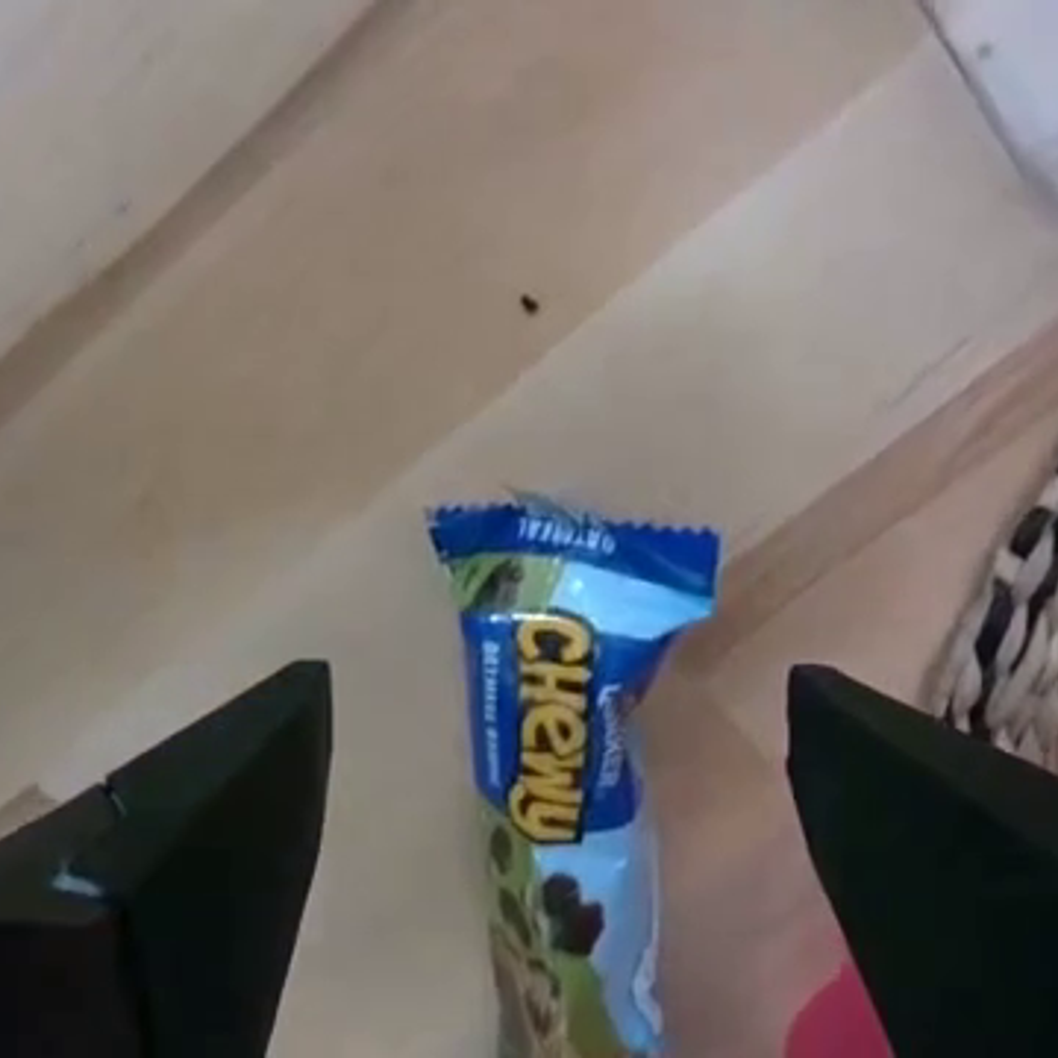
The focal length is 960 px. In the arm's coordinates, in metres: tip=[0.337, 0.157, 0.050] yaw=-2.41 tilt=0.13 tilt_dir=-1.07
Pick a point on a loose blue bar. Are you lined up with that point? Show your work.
Loose blue bar: pixel (559, 792)
Going straight down, the gripper lands at: (544, 650)
Gap right in the image ~ 0.003 m
Gap up in the image ~ -0.021 m
Image right, in the arm's axes = (cos(yaw), sin(yaw)) = (cos(-2.41), sin(-2.41)) = (-0.744, -0.668)
Image up, in the arm's axes = (-sin(yaw), cos(yaw)) = (0.668, -0.744)
Move = gap right * image right + gap up * image up = 0.003 * (-0.744, -0.668) + (-0.021) * (0.668, -0.744) = (-0.016, 0.014) m
Target = tip + move = (0.337, 0.157) + (-0.016, 0.014) = (0.321, 0.171) m
Length of the move = sqrt((-0.016)**2 + 0.014**2) = 0.021 m
Lined up (within 0.02 m)? 0.021 >= 0.02, so no
